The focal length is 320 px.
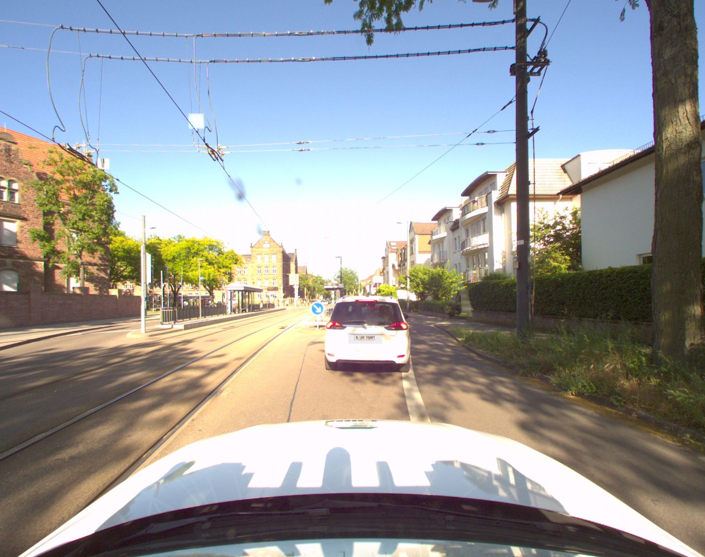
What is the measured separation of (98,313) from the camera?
86.9 ft

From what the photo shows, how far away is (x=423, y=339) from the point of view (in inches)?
485

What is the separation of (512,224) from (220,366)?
75.3 feet

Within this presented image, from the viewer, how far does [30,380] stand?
6.44m

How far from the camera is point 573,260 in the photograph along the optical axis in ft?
56.6

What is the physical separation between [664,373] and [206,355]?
9820mm

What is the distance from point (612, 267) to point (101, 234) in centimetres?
4058

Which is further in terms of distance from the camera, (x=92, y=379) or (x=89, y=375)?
(x=89, y=375)

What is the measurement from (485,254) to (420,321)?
9335 mm

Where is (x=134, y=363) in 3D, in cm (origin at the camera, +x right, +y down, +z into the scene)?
(-561, 217, 802)

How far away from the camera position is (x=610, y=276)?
9.61 meters

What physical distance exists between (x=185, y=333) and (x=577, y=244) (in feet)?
71.1

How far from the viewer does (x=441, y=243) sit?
37463 mm

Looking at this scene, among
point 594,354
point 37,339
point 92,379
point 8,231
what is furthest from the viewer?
point 8,231

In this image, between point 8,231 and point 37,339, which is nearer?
point 37,339

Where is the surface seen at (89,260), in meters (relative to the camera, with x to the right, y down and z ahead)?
(-30.24, -1.94, 36.56)

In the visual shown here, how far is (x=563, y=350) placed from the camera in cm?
603

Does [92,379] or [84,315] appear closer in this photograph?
[92,379]

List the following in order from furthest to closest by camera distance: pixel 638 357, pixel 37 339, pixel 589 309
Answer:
pixel 37 339 > pixel 589 309 > pixel 638 357

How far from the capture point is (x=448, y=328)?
1541 centimetres

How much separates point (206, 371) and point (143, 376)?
120 centimetres

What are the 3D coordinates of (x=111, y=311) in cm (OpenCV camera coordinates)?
(-2173, 295, 2846)

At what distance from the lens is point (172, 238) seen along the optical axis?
58185 millimetres
